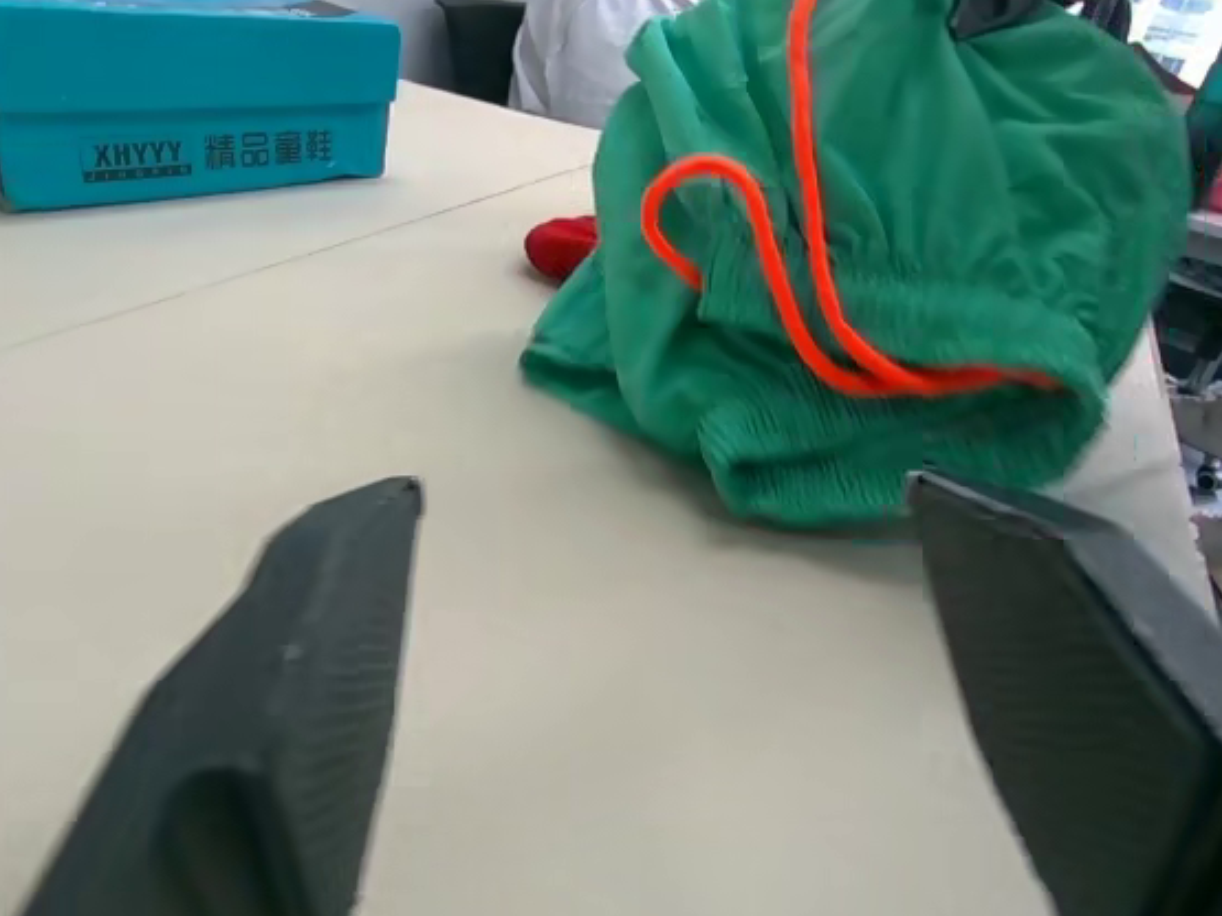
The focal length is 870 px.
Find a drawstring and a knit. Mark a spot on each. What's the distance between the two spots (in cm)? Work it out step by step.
Drawstring: pixel (886, 377), depth ≈ 24.6 cm
Knit: pixel (1002, 170), depth ≈ 25.0 cm
Offset across the image ≈ 7.0 cm
Depth offset = 25.0 − 24.6 = 0.4 cm
Total distance = √(offset across the image² + depth offset²) = √(7.0² + 0.4²) = 7.0 cm
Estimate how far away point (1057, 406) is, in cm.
25.1
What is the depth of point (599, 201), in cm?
29.9
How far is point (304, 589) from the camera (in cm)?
6.9
